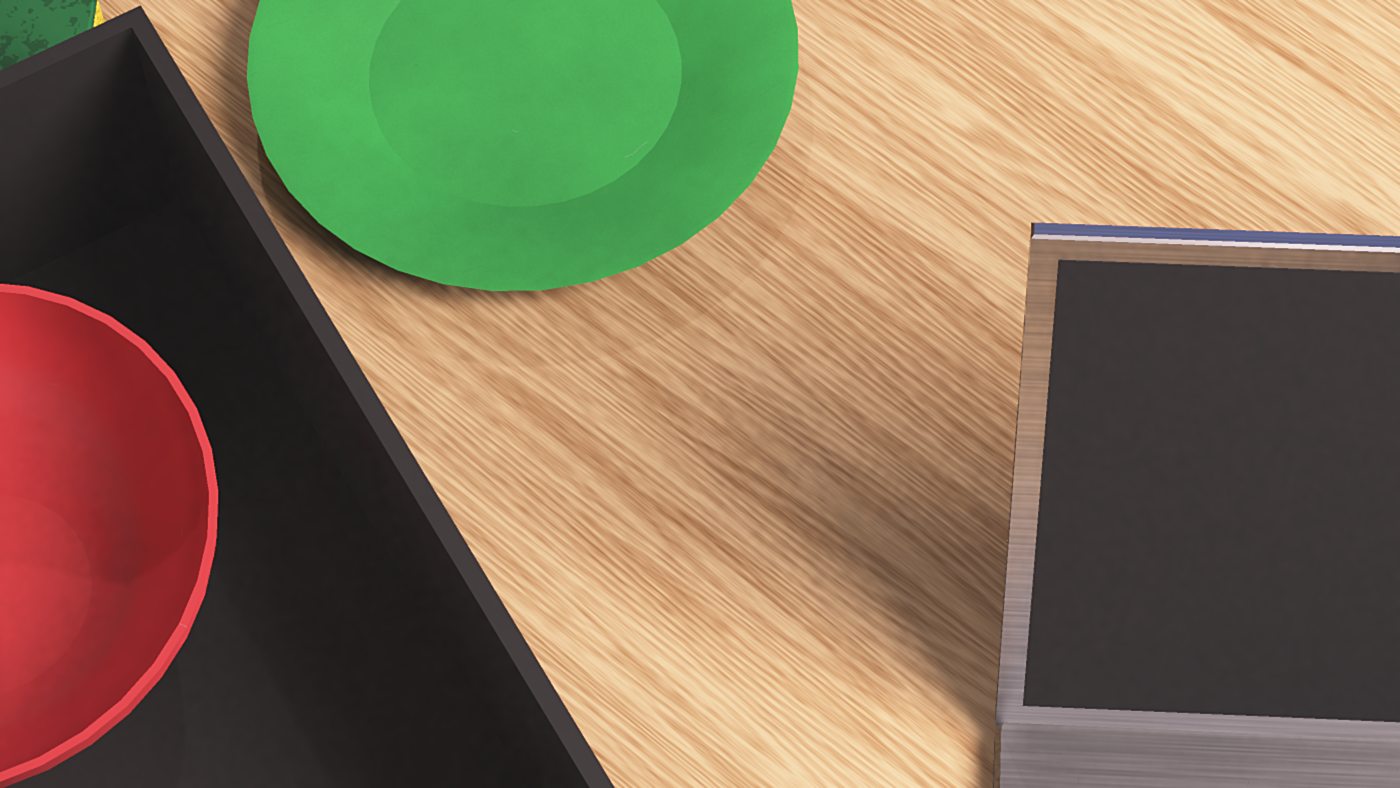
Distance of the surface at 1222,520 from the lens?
1.23 meters, roughly.
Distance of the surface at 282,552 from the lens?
1.35 meters, roughly.
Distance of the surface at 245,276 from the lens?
1.35 meters, roughly.
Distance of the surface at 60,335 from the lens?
1.26 meters, roughly.
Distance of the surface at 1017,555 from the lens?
1.25 meters, roughly.
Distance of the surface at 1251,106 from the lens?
1.43 meters, roughly.
